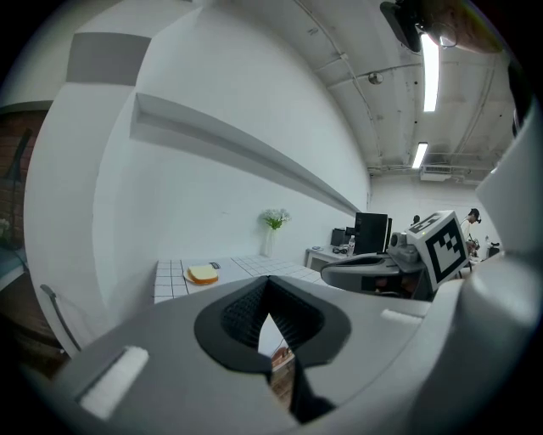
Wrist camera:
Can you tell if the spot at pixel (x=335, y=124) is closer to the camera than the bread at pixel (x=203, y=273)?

No

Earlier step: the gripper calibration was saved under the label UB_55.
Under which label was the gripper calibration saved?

UB_55

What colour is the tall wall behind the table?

White

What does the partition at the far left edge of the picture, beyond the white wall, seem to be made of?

It looks like reddish-brown brick.

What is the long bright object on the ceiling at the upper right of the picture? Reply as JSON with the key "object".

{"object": "ceiling light"}

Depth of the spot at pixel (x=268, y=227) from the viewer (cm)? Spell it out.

Ninety-six centimetres

